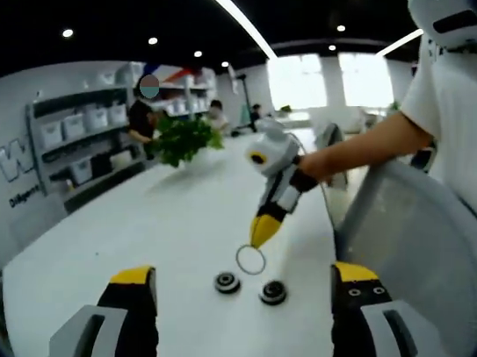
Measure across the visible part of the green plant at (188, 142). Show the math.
True size ≈ 20.1 cm
Opposite edges: (188, 162), (189, 120)
Apparent size = sqrt((189 - 188)^2 + (162 - 120)^2) = 42 px
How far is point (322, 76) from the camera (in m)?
4.172
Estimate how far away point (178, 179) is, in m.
0.912
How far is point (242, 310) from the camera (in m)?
0.238
